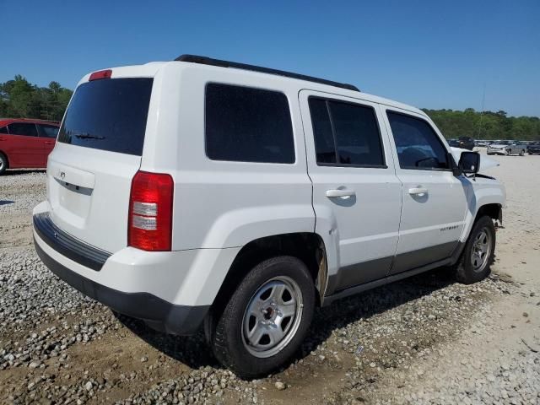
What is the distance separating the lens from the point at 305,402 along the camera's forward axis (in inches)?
105

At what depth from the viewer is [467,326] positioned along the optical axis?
384 cm

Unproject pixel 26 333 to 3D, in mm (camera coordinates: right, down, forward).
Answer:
(-1852, 998, 3146)

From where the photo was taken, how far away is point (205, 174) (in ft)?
7.79

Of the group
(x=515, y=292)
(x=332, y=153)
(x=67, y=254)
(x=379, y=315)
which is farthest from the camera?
(x=515, y=292)

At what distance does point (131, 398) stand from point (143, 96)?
6.02 ft

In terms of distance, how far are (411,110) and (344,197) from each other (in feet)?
5.02

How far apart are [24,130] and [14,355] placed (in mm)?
11767

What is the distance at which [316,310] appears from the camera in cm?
398

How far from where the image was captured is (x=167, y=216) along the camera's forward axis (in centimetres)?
224

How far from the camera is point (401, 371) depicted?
305cm

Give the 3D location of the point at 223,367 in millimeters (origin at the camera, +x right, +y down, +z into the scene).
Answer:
(-334, 1177, 2951)

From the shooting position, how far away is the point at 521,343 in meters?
3.55

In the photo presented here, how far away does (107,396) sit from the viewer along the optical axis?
254cm

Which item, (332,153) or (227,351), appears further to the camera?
(332,153)

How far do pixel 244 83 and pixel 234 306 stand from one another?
4.68ft

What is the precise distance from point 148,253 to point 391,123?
2.47 m

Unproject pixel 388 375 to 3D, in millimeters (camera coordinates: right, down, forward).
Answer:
(857, 1253, 2988)

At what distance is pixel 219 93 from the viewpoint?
100 inches

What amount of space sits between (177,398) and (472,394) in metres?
1.97

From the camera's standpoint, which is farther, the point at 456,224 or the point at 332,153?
the point at 456,224

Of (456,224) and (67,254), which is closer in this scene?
(67,254)

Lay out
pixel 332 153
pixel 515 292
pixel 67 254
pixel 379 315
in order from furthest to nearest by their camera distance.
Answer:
1. pixel 515 292
2. pixel 379 315
3. pixel 332 153
4. pixel 67 254
